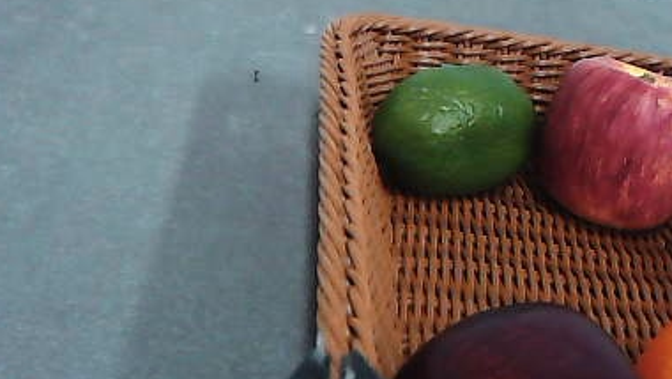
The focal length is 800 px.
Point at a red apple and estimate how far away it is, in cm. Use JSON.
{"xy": [630, 131], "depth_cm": 32.7}
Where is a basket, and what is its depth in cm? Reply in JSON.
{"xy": [411, 264], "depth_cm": 32.2}
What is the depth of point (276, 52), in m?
0.501
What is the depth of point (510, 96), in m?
0.351
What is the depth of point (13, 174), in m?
0.349
